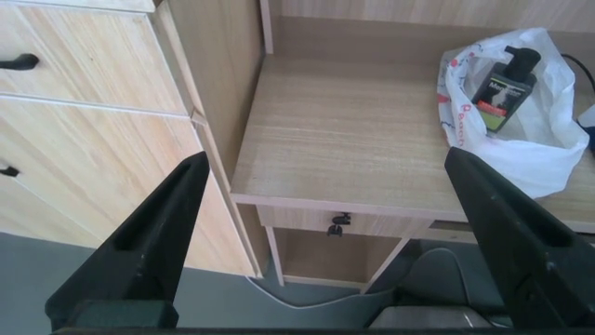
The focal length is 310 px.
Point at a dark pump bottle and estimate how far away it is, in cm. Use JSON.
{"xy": [505, 89], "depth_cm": 44.5}
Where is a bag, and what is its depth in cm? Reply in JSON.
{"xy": [534, 150], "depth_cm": 36.7}
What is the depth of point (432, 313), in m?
0.995
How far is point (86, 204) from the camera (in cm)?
66.0
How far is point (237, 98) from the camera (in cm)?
50.4
